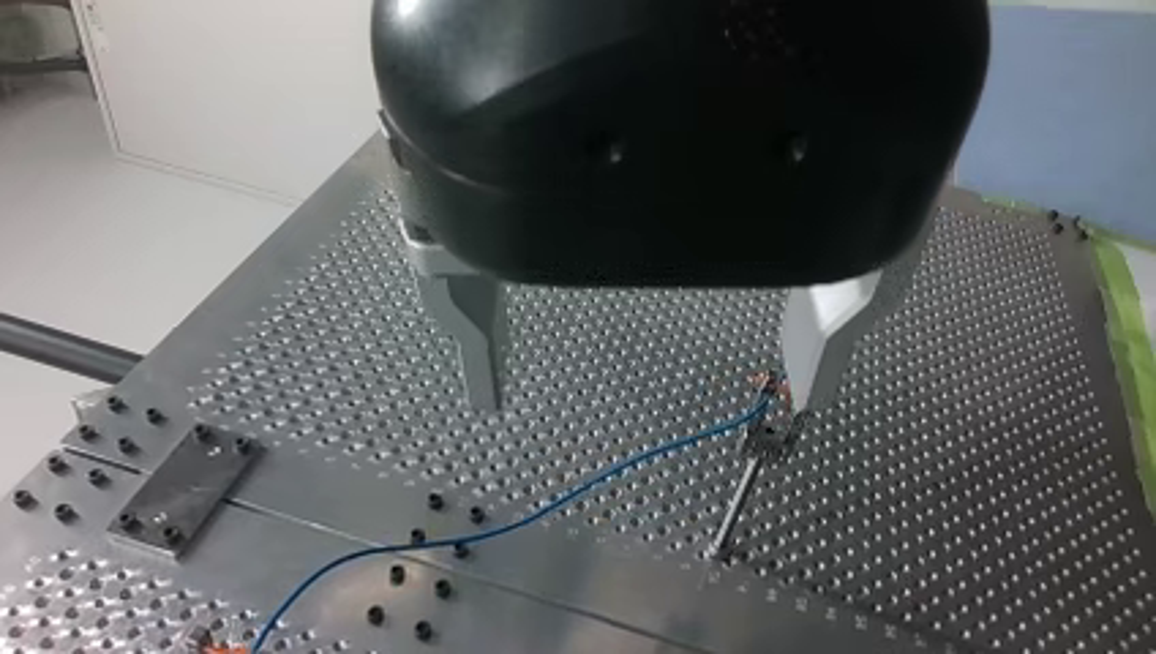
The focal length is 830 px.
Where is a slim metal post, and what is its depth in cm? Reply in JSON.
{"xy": [742, 491], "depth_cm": 52.3}
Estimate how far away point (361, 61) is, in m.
1.67
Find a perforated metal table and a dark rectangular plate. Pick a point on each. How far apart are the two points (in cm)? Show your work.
Perforated metal table: at (958, 450), depth ≈ 68.6 cm
Dark rectangular plate: at (184, 483), depth ≈ 55.2 cm
Difference across the image ≈ 57.3 cm
Depth difference = 68.6 - 55.2 = 13.4 cm
Distance = √(difference across the image² + depth difference²) = √(57.3² + 13.4²) = 58.8 cm
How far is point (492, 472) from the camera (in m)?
0.60
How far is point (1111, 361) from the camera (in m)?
0.81
